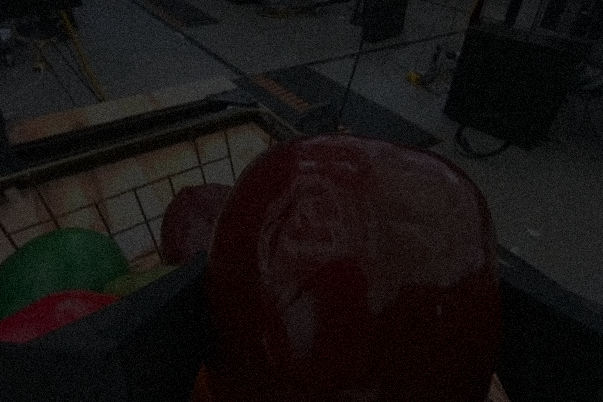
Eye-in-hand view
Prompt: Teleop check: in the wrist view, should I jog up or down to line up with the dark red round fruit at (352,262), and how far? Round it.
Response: 2 centimetres up.

